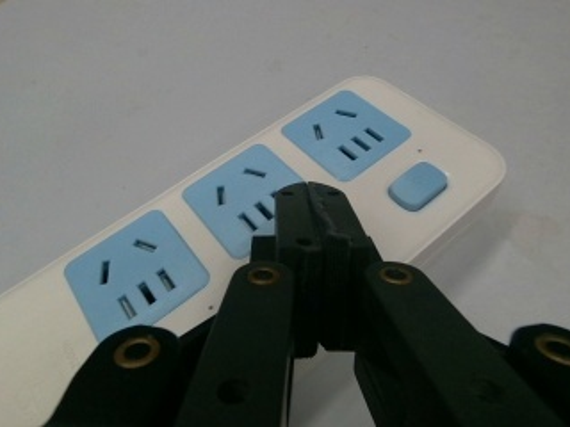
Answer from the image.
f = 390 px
- From where this photo was taken, how far away is the spot at [36, 397]?
[A] 9.6 cm
[B] 14.2 cm
- A
- closer to camera: the spot at [453, 162] or the spot at [280, 200]?
[A] the spot at [453, 162]
[B] the spot at [280, 200]
- B
- Out of the spot at [32, 289] and the spot at [341, 214], which is closer in?
[A] the spot at [341, 214]
[B] the spot at [32, 289]
- A
- The spot at [316, 146] is how far from the camera?
[A] 13.4 cm
[B] 1.3 cm
[C] 2.8 cm
[D] 6.2 cm
- A
- What's the distance to the spot at [166, 41] from the camera position?
[A] 22.9 cm
[B] 14.3 cm
- A
